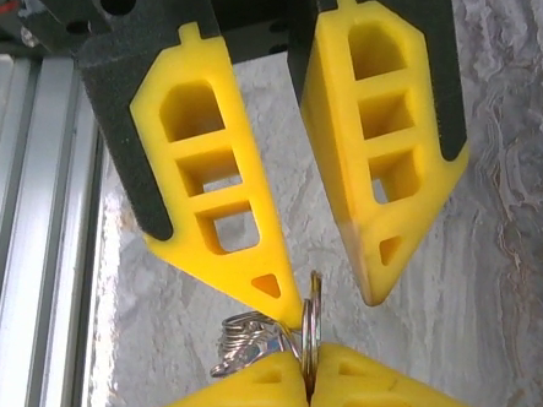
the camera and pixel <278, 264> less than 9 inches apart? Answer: yep
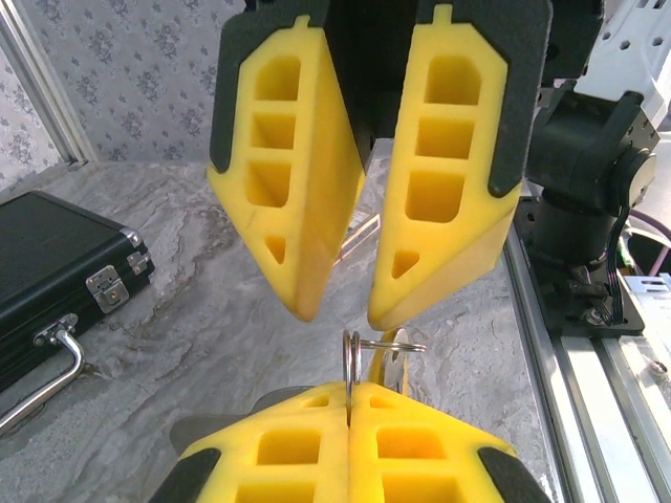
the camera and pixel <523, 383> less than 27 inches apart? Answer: yep
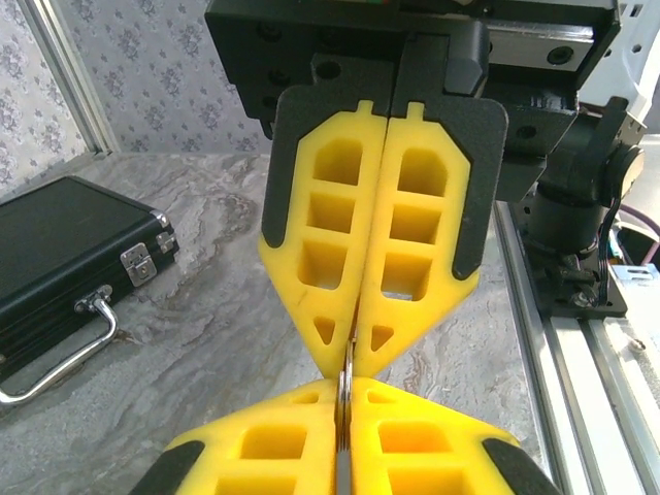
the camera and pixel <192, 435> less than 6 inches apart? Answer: yep
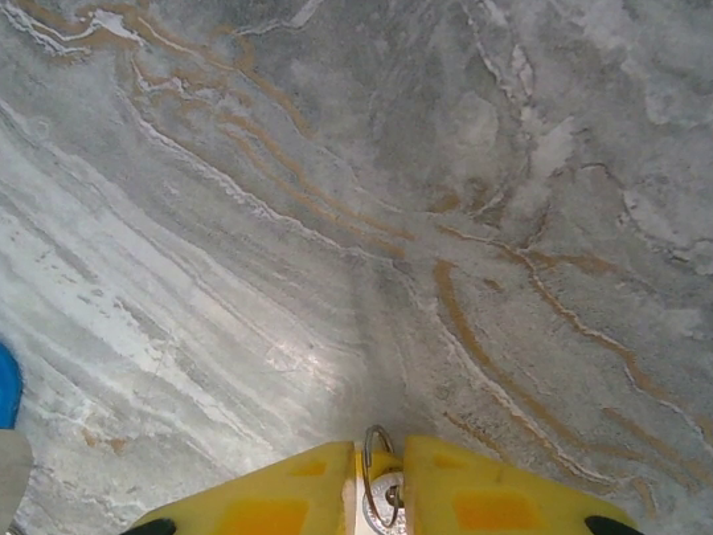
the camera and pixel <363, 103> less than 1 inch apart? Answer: nope
